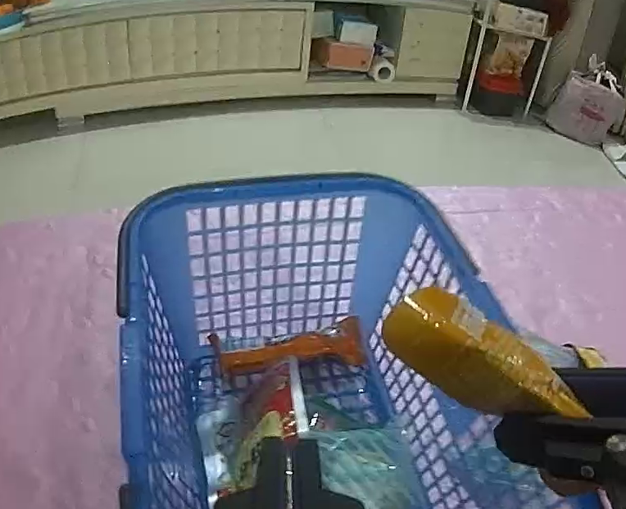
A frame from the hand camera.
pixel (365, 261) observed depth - 33.3 cm
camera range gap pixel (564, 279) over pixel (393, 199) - 14.9 cm
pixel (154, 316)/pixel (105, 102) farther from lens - pixel (105, 102)
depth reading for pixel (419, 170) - 140.4 cm
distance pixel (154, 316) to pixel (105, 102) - 138.1 cm
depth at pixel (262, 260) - 31.8 cm
